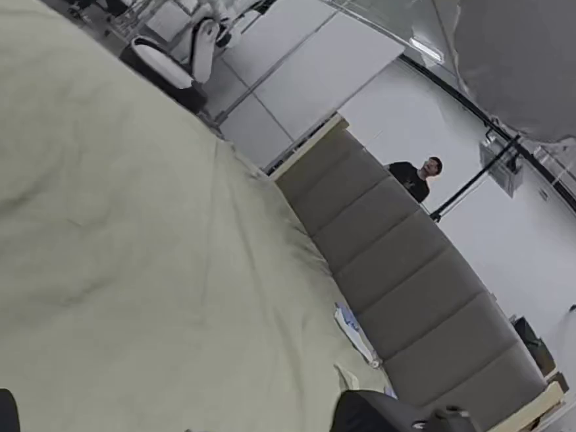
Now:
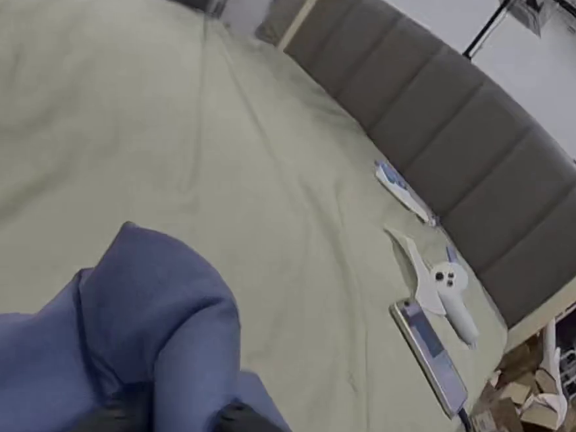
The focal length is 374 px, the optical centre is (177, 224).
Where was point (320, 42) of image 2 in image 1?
[310, 181]
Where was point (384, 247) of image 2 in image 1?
[333, 379]
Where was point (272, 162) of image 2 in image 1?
[257, 293]
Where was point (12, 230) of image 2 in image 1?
[79, 316]
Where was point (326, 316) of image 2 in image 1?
[284, 428]
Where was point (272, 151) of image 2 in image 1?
[257, 283]
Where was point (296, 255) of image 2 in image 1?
[267, 376]
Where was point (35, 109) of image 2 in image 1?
[93, 208]
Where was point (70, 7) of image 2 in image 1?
[117, 104]
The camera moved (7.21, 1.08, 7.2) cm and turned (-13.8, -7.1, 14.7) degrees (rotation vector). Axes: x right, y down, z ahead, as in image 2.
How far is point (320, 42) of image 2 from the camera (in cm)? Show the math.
Match in image 1: (310, 181)
Lens distortion: too large to triangulate
Estimated depth: about 105.6 cm
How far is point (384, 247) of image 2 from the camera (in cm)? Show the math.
Match in image 1: (333, 379)
Lens distortion: too large to triangulate
Estimated depth: about 47.7 cm
